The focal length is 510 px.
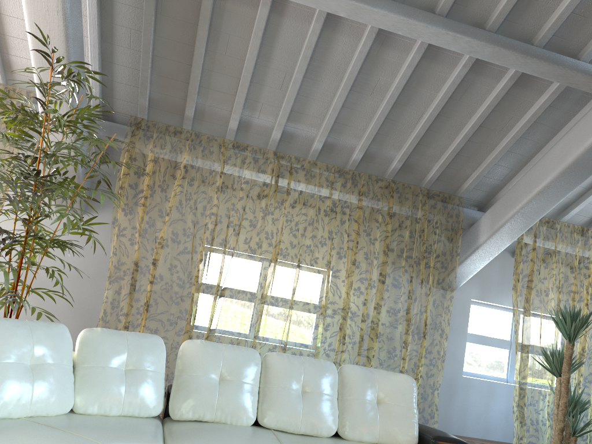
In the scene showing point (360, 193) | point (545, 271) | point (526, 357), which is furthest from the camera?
point (526, 357)

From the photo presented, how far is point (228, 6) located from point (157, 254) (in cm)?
1248

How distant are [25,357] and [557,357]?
4.02 meters

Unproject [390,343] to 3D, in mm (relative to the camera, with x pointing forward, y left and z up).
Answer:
(10433, -1923, -2465)

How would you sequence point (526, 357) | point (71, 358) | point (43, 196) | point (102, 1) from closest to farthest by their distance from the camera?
point (71, 358)
point (43, 196)
point (102, 1)
point (526, 357)

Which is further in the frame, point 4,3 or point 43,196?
point 4,3

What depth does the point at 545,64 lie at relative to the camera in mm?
3944

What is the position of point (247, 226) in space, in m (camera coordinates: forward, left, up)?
(11.00, 1.05, -0.09)

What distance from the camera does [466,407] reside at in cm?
609

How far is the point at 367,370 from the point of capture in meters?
3.15

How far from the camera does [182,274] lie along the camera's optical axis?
10423 mm

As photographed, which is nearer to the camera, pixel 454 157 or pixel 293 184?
pixel 454 157

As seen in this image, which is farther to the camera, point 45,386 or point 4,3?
point 4,3

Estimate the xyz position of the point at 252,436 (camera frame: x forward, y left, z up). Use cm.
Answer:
(260, 22, -108)

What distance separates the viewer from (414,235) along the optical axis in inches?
436

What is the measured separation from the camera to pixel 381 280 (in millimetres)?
14900

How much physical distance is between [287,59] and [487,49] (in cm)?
159

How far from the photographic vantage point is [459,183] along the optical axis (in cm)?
551

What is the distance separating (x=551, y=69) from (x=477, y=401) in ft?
13.0

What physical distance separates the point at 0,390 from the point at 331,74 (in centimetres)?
341

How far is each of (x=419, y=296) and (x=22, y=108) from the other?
8652 mm

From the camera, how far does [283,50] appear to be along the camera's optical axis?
4286 mm

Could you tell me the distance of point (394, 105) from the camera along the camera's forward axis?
185 inches
